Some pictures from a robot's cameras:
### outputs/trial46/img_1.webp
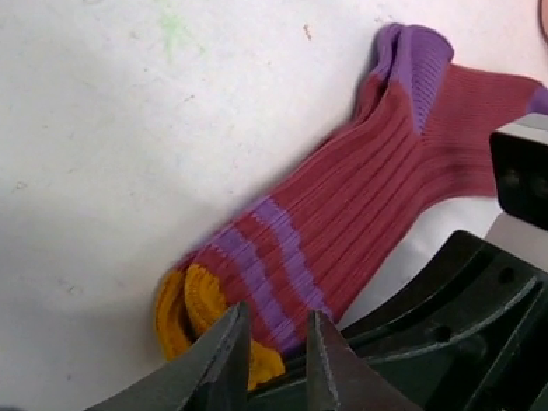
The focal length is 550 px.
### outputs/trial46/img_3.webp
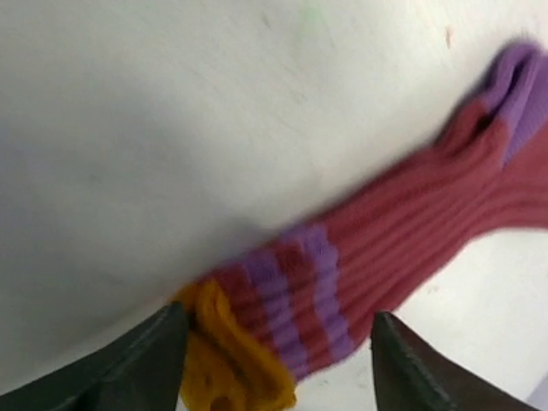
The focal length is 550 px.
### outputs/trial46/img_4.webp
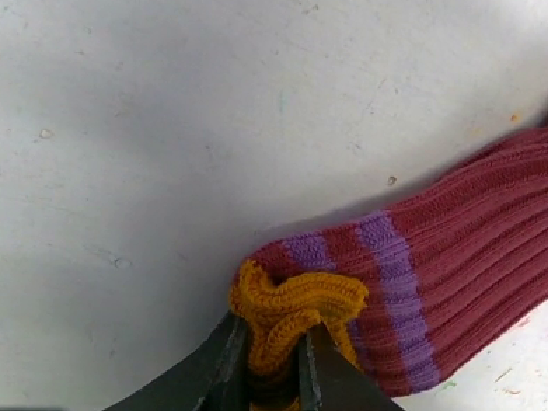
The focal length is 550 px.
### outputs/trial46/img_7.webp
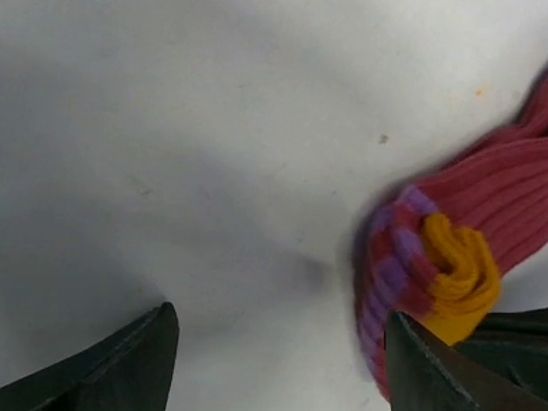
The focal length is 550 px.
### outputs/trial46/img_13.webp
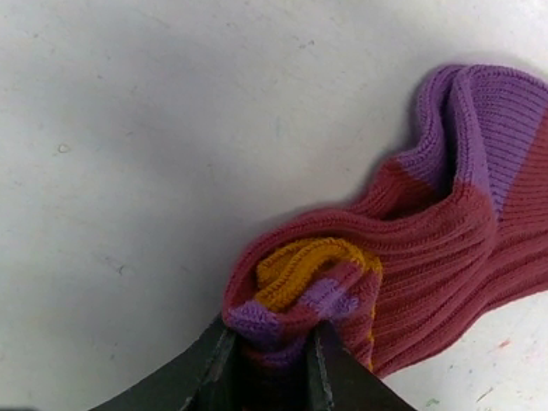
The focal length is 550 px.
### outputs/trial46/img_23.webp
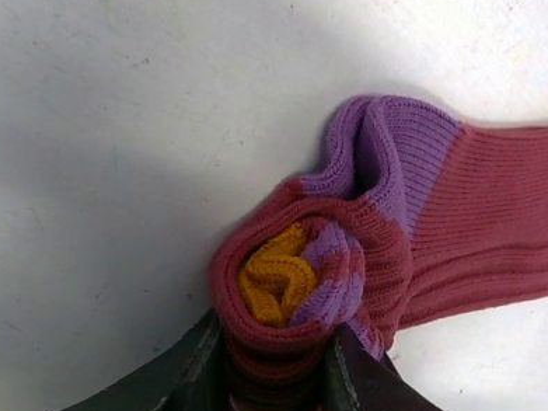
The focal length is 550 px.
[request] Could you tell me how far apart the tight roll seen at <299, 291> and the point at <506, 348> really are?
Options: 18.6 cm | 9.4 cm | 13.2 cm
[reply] 18.6 cm
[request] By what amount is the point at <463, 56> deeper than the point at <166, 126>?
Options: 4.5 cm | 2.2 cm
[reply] 4.5 cm
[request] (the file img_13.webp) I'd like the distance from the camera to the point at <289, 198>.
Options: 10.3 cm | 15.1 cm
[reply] 15.1 cm
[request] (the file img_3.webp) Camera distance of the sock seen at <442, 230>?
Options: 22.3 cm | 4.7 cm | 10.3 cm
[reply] 22.3 cm
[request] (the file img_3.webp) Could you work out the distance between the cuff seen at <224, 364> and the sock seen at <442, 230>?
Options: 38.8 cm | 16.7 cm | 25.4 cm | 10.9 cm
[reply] 10.9 cm
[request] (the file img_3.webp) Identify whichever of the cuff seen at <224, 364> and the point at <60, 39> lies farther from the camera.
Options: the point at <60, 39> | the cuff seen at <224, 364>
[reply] the cuff seen at <224, 364>
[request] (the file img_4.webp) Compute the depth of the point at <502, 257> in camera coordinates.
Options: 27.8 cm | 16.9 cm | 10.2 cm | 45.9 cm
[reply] 16.9 cm
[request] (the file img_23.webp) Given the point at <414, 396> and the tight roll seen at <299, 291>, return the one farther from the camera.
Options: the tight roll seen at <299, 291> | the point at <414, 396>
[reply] the tight roll seen at <299, 291>
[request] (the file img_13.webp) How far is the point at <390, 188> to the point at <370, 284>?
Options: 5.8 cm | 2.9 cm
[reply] 2.9 cm
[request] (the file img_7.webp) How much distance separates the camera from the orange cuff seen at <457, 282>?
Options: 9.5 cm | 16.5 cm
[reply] 16.5 cm
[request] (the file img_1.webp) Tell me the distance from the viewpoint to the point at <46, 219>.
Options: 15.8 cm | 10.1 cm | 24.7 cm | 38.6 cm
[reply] 15.8 cm
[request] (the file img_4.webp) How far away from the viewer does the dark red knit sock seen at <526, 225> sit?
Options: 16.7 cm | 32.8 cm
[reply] 16.7 cm
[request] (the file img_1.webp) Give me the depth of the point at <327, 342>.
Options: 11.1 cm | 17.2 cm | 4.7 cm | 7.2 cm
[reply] 11.1 cm
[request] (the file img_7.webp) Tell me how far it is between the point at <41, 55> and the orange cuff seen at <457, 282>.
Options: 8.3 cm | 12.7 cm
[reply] 12.7 cm
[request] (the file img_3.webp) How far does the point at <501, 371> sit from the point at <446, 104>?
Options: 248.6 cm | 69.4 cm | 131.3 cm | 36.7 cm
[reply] 36.7 cm
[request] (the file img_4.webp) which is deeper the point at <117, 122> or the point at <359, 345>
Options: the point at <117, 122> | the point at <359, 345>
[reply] the point at <359, 345>
